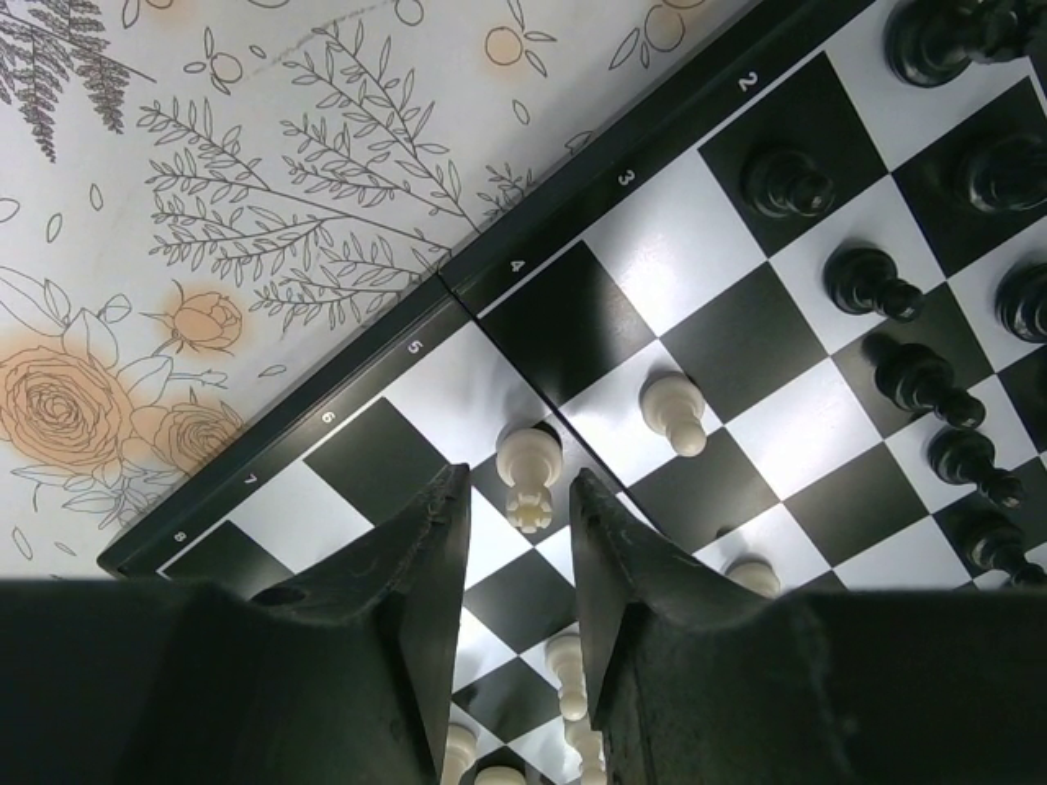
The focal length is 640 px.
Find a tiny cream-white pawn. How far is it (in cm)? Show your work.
Position in the image: (561, 650)
Endpoints: (562, 637), (570, 720)
Size in the image = √((570 − 562)² + (720 − 637)²) = 83 px
Real size ≈ 2.7 cm
Depth = focal length × real size / size in the image = 640 × 2.7 / 83 = 20.8 cm
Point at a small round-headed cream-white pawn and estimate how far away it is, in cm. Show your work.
Position in the image: (671, 404)
Endpoints: (659, 434), (701, 393)
Size in the image = √((701 − 659)² + (434 − 393)²) = 59 px
Real size ≈ 1.5 cm
Depth = focal length × real size / size in the image = 640 × 1.5 / 59 = 16.3 cm
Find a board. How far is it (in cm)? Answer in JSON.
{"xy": [638, 270], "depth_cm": 15.2}
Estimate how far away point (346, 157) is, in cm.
15.6
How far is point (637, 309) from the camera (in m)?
0.16
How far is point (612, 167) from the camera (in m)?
0.14
